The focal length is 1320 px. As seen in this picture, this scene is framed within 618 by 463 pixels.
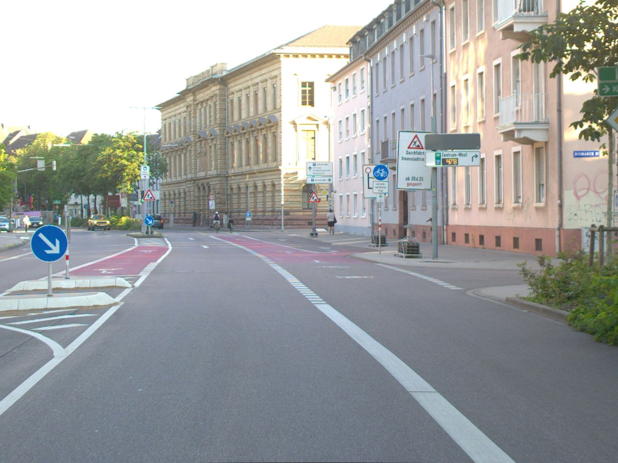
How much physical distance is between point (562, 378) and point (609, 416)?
2.37 meters

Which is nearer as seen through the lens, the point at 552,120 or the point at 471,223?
the point at 552,120

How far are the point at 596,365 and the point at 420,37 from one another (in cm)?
5618

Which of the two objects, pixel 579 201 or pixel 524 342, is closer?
pixel 524 342

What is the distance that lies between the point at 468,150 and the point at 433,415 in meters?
33.1

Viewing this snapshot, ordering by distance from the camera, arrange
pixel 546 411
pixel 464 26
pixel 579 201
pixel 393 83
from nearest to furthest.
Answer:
1. pixel 546 411
2. pixel 579 201
3. pixel 464 26
4. pixel 393 83

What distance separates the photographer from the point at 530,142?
4442 centimetres

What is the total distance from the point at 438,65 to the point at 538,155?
62.9 feet

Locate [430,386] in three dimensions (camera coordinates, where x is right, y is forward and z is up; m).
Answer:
(1.09, 11.87, -1.38)

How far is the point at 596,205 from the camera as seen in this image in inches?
1608

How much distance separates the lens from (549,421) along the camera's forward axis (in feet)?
32.7

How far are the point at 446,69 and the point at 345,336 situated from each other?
46423 mm

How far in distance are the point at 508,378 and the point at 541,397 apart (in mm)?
1303

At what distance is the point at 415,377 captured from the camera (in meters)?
12.5

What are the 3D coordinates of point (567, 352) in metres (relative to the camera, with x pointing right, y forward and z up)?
(2.95, 15.09, -1.37)

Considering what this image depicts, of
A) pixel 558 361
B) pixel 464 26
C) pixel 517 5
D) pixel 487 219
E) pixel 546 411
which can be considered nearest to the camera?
pixel 546 411

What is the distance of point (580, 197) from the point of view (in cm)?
4087

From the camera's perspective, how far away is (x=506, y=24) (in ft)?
163

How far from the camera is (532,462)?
8.24 metres

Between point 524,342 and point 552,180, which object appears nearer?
point 524,342

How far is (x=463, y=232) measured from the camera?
192 ft

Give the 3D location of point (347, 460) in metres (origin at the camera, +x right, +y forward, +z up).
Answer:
(0.24, 8.25, -1.42)

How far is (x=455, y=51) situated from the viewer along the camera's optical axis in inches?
2349
